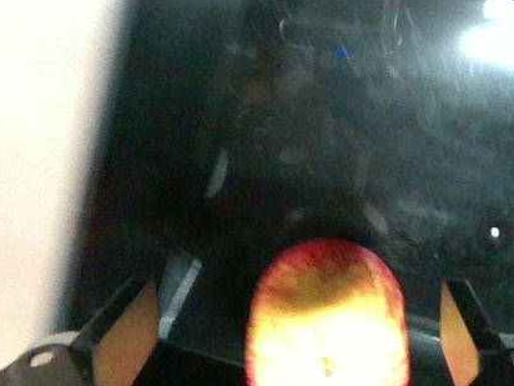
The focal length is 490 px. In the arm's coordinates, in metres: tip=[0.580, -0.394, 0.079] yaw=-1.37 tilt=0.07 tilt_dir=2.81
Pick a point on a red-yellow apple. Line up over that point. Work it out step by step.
Red-yellow apple: at (328, 327)
Going straight down, the gripper lands at: (309, 250)
Gap right in the picture ≈ 0.009 m
Gap up in the picture ≈ -0.017 m
Picture right, in the arm's axes = (cos(yaw), sin(yaw)) = (cos(-1.37), sin(-1.37)) = (0.199, -0.980)
Picture up, in the arm's axes = (-sin(yaw), cos(yaw)) = (0.980, 0.199)
Move = gap right × picture right + gap up × picture up = 0.009 × (0.199, -0.980) + (-0.017) × (0.980, 0.199) = (-0.015, -0.012) m
Target = tip + move = (0.580, -0.394) + (-0.015, -0.012) = (0.565, -0.406) m
Length of the move = √((-0.015)² + (-0.012)²) = 0.019 m
Lined up already (within 0.02 m)? 0.019 < 0.02, so yes
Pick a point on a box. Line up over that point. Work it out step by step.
Box: at (426, 130)
Going straight down, the gripper lands at: (309, 250)
Gap right in the picture ≈ 0.054 m
Gap up in the picture ≈ 0.047 m
Picture right, in the arm's axes = (cos(yaw), sin(yaw)) = (cos(-1.37), sin(-1.37)) = (0.199, -0.980)
Picture up, in the arm's axes = (-sin(yaw), cos(yaw)) = (0.980, 0.199)
Move = gap right × picture right + gap up × picture up = 0.054 × (0.199, -0.980) + 0.047 × (0.980, 0.199) = (0.057, -0.044) m
Target = tip + move = (0.580, -0.394) + (0.057, -0.044) = (0.637, -0.438) m
Length of the move = √(0.057² + (-0.044)²) = 0.072 m
Lined up already (within 0.02 m)? 0.072 ≥ 0.02, so no
